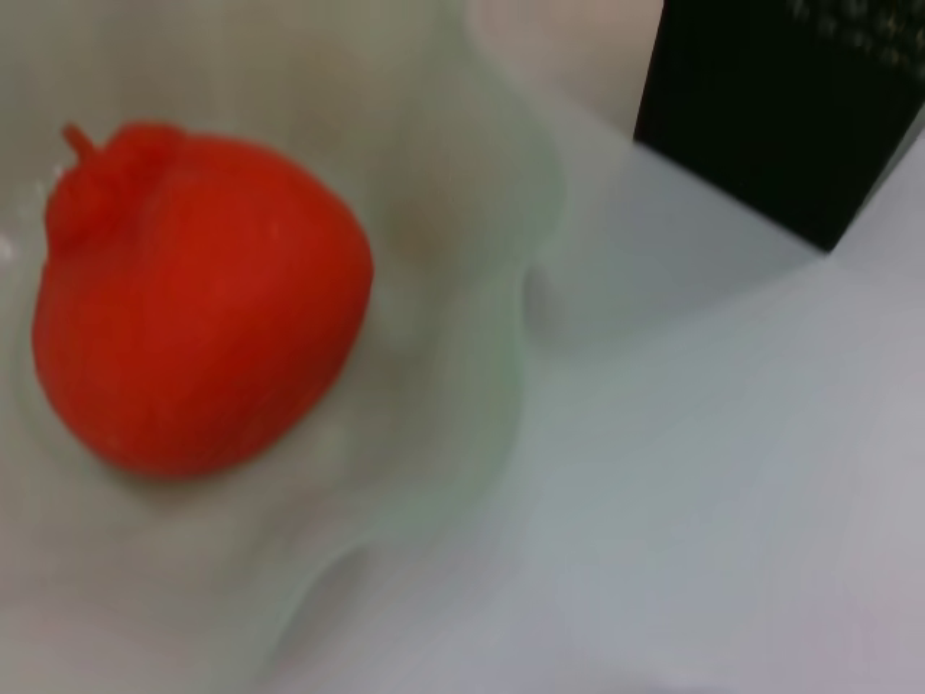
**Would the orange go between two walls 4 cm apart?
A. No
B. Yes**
A

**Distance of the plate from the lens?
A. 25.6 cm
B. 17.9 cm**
A

